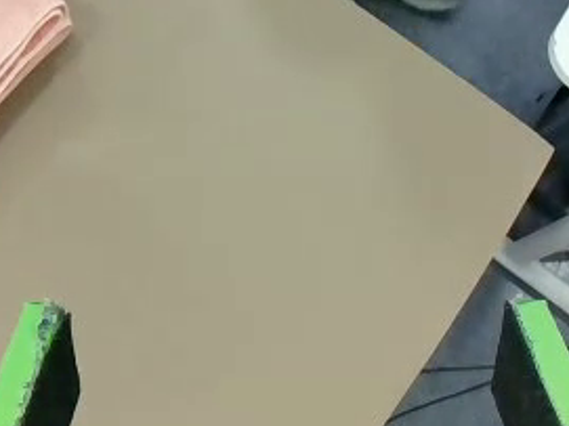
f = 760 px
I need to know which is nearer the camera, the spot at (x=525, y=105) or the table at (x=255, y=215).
the table at (x=255, y=215)
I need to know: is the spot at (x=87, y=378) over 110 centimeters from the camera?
no
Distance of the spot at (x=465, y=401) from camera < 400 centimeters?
yes
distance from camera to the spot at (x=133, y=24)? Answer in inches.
about 30.8 inches
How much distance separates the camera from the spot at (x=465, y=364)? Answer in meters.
about 1.664 meters
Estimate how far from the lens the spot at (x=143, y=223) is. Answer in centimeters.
about 73.8 centimeters
